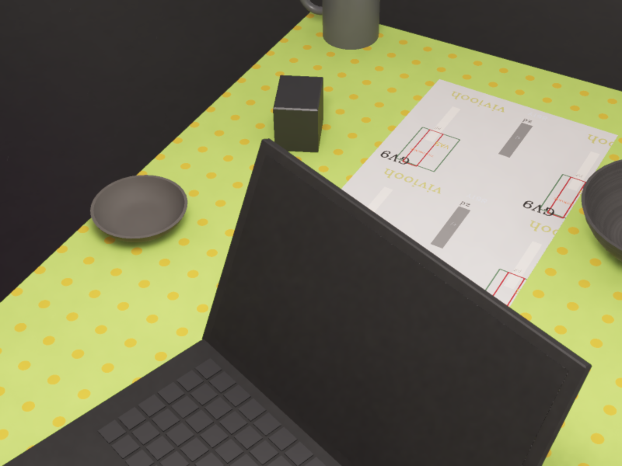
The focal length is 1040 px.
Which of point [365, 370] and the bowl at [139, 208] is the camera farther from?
the bowl at [139, 208]

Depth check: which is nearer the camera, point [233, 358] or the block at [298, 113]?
point [233, 358]

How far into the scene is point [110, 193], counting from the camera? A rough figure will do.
approximately 1021 millimetres

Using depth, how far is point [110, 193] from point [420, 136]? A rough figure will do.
approximately 331 millimetres

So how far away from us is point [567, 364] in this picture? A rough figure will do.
approximately 642 millimetres

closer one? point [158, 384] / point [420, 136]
point [158, 384]

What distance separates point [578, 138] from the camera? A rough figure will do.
approximately 1103 millimetres

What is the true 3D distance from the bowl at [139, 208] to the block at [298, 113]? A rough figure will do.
approximately 188 millimetres

